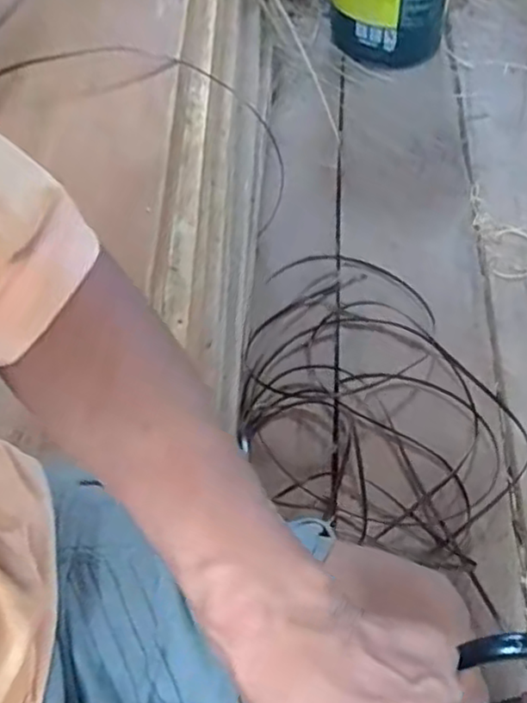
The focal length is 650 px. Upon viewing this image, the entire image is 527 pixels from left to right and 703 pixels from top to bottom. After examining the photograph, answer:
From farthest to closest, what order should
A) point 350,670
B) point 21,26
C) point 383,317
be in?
point 21,26
point 383,317
point 350,670

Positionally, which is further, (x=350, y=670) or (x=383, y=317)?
(x=383, y=317)

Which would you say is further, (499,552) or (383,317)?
(383,317)

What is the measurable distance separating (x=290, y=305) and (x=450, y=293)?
0.279m

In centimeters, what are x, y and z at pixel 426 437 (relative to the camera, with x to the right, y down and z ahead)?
(24.8, 13.1, 95.9)

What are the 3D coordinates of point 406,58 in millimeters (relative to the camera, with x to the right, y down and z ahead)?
(340, -637, 1613)

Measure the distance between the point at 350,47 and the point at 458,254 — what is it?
676mm

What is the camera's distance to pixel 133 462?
282 mm

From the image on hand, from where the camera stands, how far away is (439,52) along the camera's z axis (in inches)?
66.30

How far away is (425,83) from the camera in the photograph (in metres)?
1.595

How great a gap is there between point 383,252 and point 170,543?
1057mm

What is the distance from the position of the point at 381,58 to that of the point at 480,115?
292mm

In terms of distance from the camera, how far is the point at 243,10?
1532 mm

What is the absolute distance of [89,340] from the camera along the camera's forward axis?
0.301 meters

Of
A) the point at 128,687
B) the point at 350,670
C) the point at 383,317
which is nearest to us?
the point at 350,670

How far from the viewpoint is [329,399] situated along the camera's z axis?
3.375 ft

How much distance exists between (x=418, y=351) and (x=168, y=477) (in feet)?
2.797

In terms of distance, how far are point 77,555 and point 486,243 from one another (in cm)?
102.5

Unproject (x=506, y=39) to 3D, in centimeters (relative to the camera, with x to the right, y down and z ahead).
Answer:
(61.9, -75.2, 174.2)

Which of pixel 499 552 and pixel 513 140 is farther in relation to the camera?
pixel 513 140

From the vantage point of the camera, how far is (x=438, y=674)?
0.764 ft

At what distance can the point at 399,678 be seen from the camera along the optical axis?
0.754ft

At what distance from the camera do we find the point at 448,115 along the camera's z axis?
151.6cm
